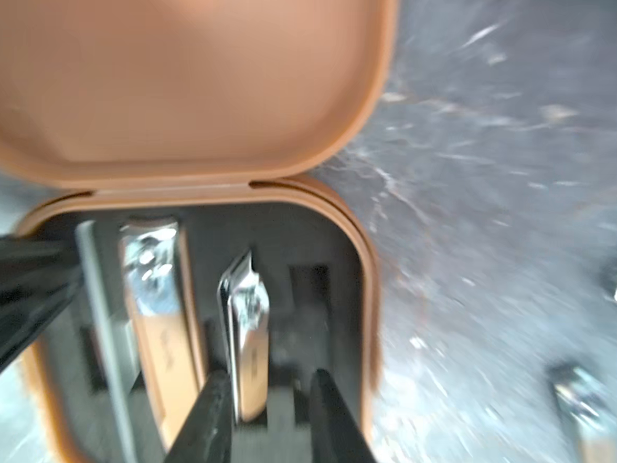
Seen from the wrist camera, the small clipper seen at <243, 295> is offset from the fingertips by 1.0cm to the left.
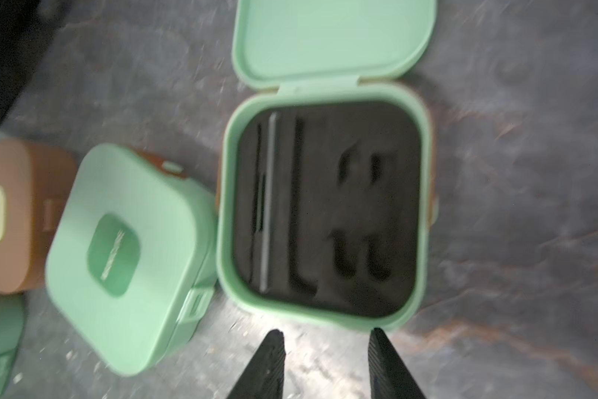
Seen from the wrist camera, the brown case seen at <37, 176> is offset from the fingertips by 21.3cm to the left.
